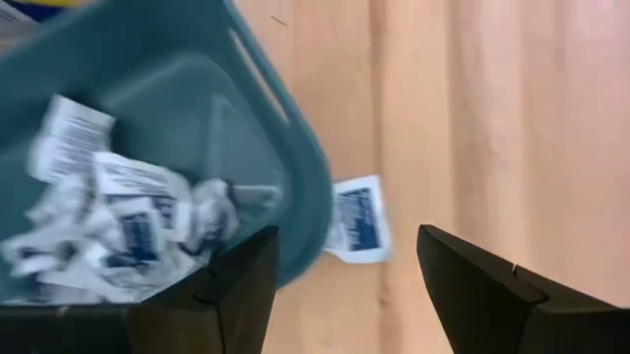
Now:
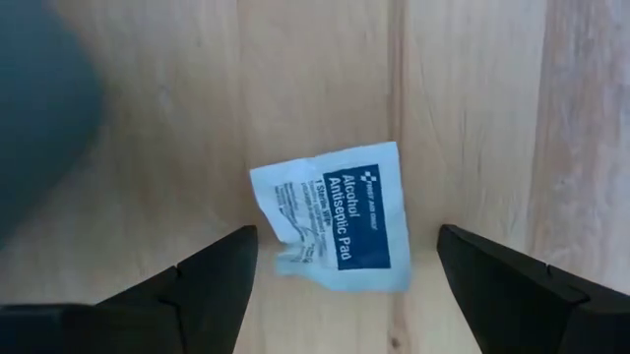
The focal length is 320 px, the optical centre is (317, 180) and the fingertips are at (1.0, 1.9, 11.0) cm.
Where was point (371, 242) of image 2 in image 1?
[367, 233]
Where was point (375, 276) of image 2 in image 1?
[370, 254]
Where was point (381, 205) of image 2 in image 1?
[371, 210]
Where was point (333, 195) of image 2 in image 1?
[345, 205]
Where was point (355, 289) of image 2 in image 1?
[359, 262]
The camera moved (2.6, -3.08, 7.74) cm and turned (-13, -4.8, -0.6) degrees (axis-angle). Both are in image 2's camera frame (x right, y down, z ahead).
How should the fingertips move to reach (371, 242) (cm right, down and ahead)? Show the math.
Match in image 1: (367, 233)
Lens distortion: small
With the camera's turn undone = (367, 233) rotated by (13, 4.8, 0.6) degrees = (394, 161)
Disparity in y = 161 - 242 = -81 px
Pixels from centre = 161 - 180 = -19 px
Depth = (focal length * move down - pixels from centre * move ahead) / disparity = (320 * (-3.08) - (-19) * 7.74) / (-81) = (-985.6 - (-147.06)) / (-81) = -838.54 / (-81) = 10.4 cm
Right of the camera = (x - centre x) * depth / focal length = (371 - 317) * 10.4 / 320 = 1.8 cm
Down from the camera = (y - centre y) * depth / focal length = (242 - 180) * 10.4 / 320 = 2.0 cm
From the fingertips = (right, down, depth) - fingertips = (1.8, 2.0, 10.4) - (1.0, 1.9, 11.0) = (0.8, 0.1, -0.6) cm
Would closing now pinch that exact spot? yes
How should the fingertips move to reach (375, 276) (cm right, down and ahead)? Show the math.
Match in image 1: (370, 254)
Lens distortion: small
With the camera's turn undone = (370, 254) rotated by (13, 4.8, 0.6) degrees = (396, 181)
Disparity in y = 181 - 276 = -95 px
Pixels from centre = 181 - 180 = 1 px
Depth = (focal length * move down - pixels from centre * move ahead) / disparity = (320 * (-3.08) - 1 * 7.74) / (-95) = (-985.6 - 7.74) / (-95) = -993.34 / (-95) = 10.5 cm
Right of the camera = (x - centre x) * depth / focal length = (375 - 317) * 10.5 / 320 = 1.9 cm
Down from the camera = (y - centre y) * depth / focal length = (276 - 180) * 10.5 / 320 = 3.1 cm
From the fingertips = (right, down, depth) - fingertips = (1.9, 3.1, 10.5) - (1.0, 1.9, 11.0) = (0.9, 1.2, -0.5) cm
Would closing now pinch that exact spot? maybe
